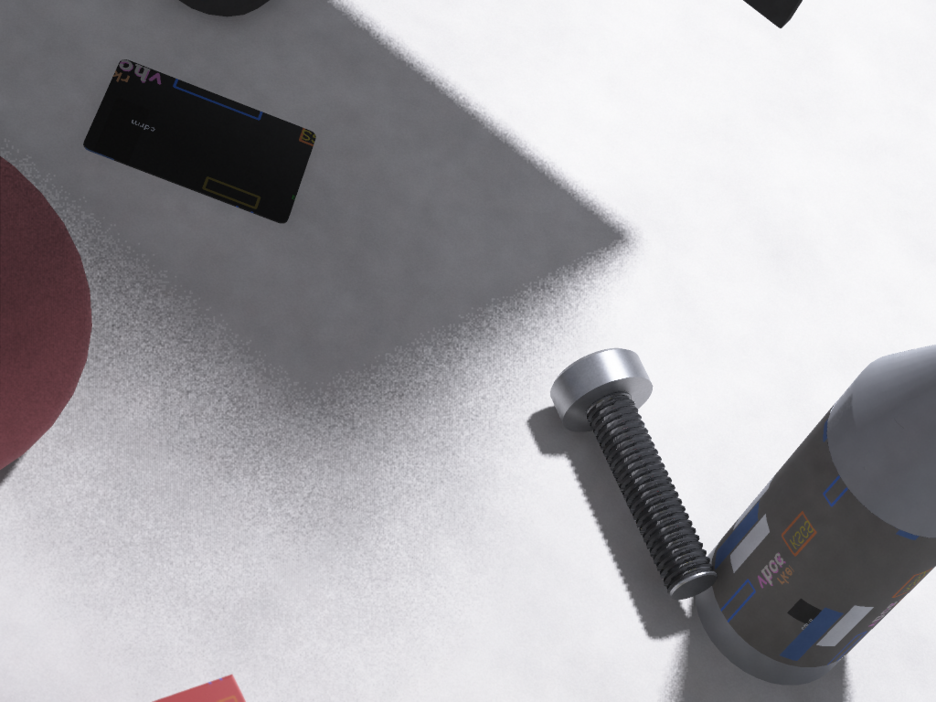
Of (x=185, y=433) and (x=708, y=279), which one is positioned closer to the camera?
(x=185, y=433)

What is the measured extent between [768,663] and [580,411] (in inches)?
4.69

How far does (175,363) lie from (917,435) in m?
0.27

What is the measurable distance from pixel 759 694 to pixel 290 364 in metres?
0.22

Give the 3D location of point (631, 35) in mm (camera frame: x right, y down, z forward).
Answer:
(76, -147, 965)

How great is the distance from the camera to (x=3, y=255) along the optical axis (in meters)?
0.76

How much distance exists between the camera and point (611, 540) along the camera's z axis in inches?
31.07

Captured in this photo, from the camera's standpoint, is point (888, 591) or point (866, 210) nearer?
point (888, 591)

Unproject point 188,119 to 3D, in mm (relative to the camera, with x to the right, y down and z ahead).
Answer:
(-114, -94, 841)

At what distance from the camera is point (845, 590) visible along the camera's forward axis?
0.72 m

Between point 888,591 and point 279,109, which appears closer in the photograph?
point 888,591

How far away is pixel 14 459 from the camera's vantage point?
2.284 feet

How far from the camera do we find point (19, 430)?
70.6 centimetres

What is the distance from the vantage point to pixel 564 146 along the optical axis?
0.91m

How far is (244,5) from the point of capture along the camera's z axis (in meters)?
0.88

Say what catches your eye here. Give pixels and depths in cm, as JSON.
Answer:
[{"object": "card", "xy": [201, 141], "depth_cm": 83.7}]

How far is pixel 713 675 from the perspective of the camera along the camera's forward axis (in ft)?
2.52

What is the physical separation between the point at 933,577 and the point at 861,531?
0.484 ft
